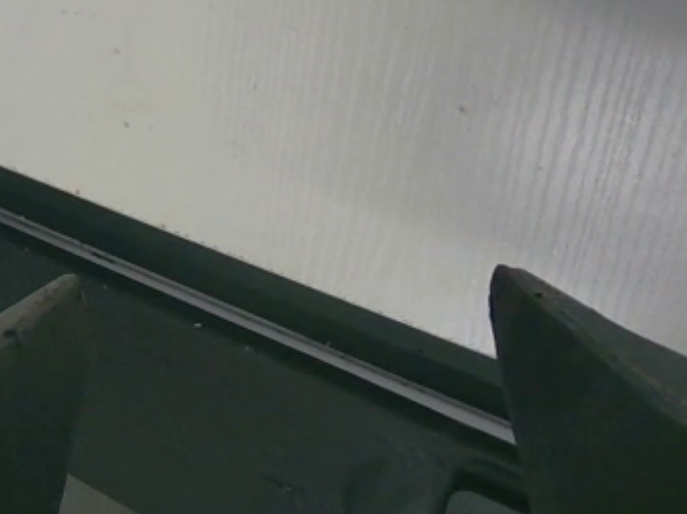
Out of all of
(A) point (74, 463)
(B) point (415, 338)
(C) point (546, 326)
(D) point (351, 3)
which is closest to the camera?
(C) point (546, 326)

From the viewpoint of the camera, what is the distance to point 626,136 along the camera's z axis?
0.738ft

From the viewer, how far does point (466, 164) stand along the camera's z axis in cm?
25.0

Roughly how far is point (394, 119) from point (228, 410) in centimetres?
15.5

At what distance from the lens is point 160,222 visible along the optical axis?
31.8cm

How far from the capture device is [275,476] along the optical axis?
1.137 ft

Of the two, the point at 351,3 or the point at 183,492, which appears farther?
the point at 183,492

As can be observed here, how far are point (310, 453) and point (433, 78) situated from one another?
6.56 inches

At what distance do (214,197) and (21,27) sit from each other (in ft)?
0.345

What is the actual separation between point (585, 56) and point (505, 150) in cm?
3.7

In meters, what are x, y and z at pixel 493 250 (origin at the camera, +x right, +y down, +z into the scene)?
(0.048, -0.002, 0.260)

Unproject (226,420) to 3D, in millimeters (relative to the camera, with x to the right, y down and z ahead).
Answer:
(-50, 70, 346)

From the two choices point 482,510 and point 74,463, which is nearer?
point 482,510

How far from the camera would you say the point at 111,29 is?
0.940 ft

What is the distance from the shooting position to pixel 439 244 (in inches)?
10.52

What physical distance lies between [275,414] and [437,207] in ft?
0.400

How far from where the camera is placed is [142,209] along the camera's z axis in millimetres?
320

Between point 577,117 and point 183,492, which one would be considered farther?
point 183,492

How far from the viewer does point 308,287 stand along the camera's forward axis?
30.1 centimetres

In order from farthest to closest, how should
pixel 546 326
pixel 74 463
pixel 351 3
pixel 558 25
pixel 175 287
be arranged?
pixel 74 463, pixel 175 287, pixel 351 3, pixel 558 25, pixel 546 326

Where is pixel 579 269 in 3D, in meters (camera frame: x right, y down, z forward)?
(0.072, 0.003, 0.249)

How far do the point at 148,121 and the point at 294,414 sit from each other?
0.130 metres

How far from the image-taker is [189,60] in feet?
0.910
